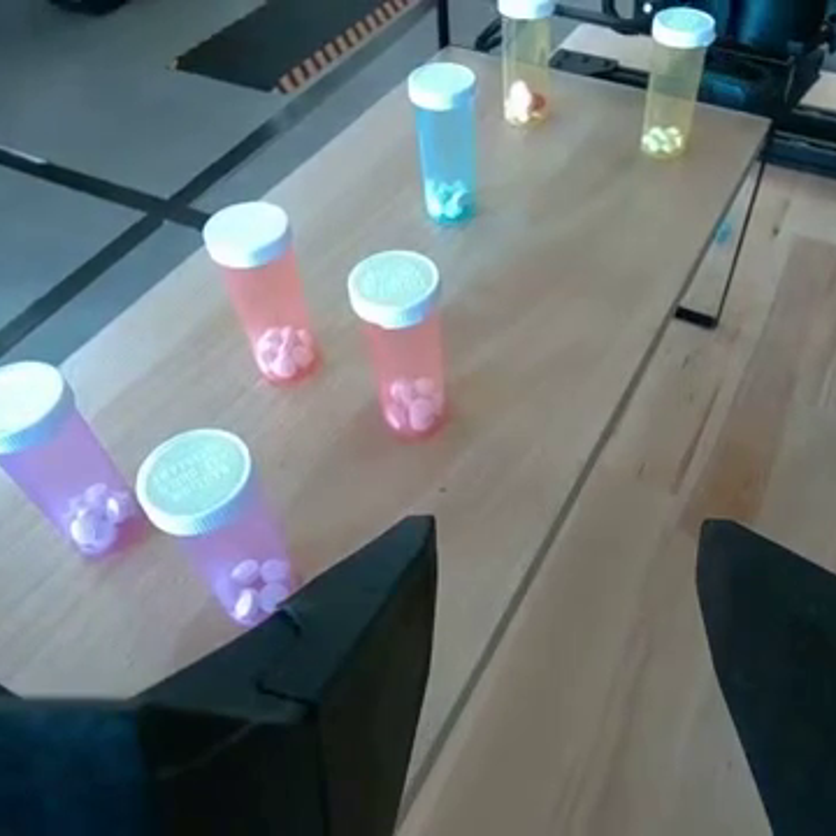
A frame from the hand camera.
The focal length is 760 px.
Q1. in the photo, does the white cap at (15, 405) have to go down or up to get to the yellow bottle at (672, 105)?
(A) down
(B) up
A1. (B)

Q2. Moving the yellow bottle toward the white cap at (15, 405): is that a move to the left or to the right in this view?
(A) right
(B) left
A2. (B)

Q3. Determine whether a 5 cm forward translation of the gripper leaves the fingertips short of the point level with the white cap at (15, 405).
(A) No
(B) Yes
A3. (B)

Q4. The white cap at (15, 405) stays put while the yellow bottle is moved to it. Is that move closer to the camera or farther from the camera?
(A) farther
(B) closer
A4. (B)

